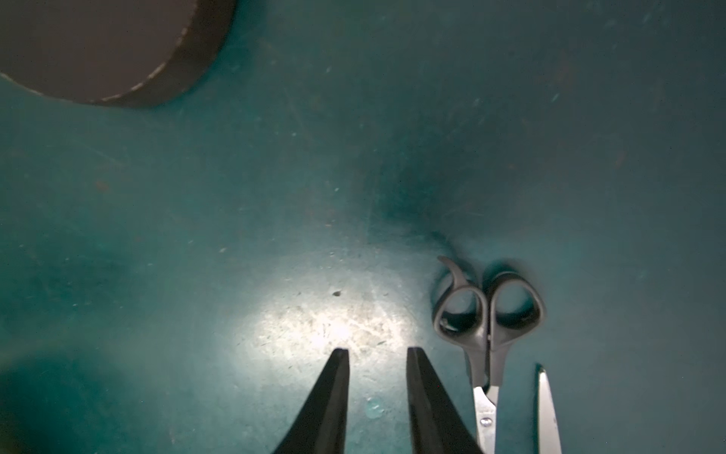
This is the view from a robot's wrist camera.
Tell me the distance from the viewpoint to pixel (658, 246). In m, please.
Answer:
0.121 m
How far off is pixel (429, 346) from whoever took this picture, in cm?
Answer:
14.1 cm
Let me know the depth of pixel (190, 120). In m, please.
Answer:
0.125 m
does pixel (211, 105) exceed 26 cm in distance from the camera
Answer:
no
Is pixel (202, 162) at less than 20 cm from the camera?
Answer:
yes
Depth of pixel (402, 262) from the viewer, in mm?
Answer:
132 mm
